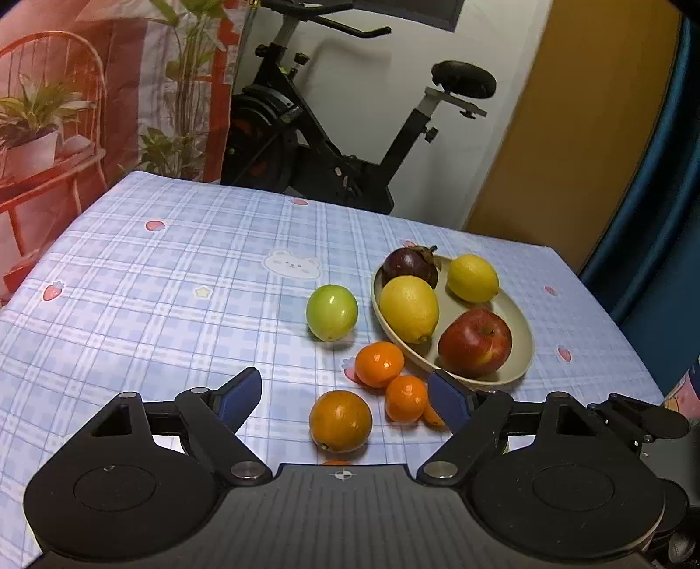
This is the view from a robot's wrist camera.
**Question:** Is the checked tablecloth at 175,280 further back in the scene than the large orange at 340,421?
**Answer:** yes

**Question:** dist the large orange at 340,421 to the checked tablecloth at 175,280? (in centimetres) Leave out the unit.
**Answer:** 22

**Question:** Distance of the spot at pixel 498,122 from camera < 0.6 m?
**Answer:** no

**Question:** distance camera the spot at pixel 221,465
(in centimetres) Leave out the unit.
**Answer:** 6

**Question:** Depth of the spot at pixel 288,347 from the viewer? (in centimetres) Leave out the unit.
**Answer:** 27

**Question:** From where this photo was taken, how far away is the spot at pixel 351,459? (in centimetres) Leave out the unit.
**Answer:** 21

